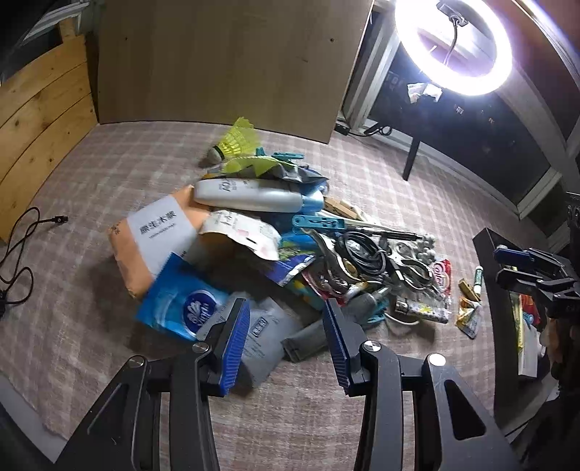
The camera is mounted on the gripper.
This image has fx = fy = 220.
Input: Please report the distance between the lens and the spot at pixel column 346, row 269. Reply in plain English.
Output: Maybe 0.211 meters.
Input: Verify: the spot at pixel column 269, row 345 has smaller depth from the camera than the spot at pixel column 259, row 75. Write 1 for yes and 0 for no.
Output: 1
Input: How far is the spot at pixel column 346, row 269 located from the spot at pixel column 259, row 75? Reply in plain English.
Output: 0.368 meters or so.
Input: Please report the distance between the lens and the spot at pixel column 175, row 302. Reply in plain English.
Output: About 0.167 meters from the camera.
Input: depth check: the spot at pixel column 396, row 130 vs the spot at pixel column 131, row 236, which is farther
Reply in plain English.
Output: The spot at pixel column 396, row 130, by depth.
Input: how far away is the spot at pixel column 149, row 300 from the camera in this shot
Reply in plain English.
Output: Roughly 0.158 meters.
